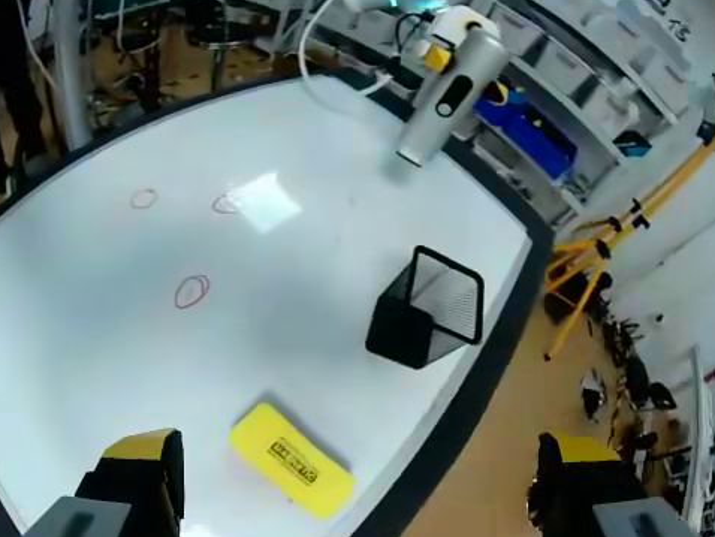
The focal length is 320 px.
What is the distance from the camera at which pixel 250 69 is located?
1994 millimetres

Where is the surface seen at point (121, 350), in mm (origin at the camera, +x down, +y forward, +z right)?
(71, 231, -225)

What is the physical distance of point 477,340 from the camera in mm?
252

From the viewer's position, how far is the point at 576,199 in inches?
57.66

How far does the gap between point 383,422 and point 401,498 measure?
3.30 inches

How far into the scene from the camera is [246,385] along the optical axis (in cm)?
26.1

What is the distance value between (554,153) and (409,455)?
169.2 cm

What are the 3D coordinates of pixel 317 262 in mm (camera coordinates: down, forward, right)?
(-7, 359, -45)

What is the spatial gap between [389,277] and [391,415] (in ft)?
0.54

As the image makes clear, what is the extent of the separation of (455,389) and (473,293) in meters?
0.12

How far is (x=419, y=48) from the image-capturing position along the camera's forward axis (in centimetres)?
29.6

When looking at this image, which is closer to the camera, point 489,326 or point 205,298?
point 205,298

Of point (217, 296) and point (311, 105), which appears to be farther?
point (311, 105)

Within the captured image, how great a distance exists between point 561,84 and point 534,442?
73.57 inches

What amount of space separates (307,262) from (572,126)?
6.821ft

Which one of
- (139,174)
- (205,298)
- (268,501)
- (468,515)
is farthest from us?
(468,515)

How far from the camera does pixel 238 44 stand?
1221 millimetres

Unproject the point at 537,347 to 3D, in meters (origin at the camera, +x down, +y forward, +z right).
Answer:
(0.425, 1.529, 1.018)

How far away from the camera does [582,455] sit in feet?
0.20

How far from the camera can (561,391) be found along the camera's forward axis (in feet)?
4.68

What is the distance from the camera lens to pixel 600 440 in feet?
4.39

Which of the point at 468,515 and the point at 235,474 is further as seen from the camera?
the point at 468,515

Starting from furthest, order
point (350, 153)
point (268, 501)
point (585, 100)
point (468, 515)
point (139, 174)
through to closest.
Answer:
point (585, 100) → point (468, 515) → point (350, 153) → point (139, 174) → point (268, 501)
